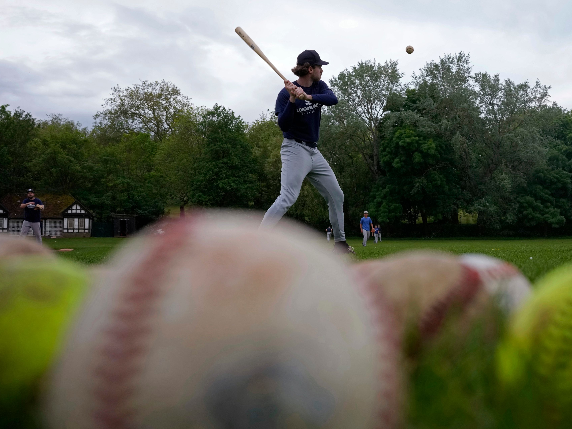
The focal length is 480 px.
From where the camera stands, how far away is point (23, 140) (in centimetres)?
4247

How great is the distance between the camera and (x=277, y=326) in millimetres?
763

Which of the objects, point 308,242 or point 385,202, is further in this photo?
point 385,202

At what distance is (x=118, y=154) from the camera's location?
148 feet

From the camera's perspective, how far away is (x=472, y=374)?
1.05 metres

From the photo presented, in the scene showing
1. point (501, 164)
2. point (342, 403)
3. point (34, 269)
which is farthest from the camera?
point (501, 164)

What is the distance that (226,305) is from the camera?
0.77m

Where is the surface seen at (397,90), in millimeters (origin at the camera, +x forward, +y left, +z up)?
(37963, -8836, 9809)

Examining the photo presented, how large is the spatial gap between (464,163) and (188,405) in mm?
37158

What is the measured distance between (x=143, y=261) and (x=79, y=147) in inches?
1859

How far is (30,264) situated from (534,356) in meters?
1.27

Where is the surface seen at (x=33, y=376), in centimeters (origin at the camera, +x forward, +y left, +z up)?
(106, 55, -35)

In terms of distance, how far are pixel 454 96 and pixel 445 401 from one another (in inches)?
1424

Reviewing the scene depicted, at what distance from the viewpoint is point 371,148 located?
129 ft

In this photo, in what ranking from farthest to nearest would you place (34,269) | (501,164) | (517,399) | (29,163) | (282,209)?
(29,163), (501,164), (282,209), (34,269), (517,399)

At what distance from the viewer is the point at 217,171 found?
43.6m

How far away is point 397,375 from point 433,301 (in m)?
0.25

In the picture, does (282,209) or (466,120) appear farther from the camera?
(466,120)

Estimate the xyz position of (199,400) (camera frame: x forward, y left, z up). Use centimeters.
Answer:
(73, 13, -28)

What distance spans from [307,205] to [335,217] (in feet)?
104

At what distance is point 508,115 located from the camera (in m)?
33.2

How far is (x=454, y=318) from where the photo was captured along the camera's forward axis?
3.72 feet

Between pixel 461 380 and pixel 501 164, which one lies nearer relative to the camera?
pixel 461 380
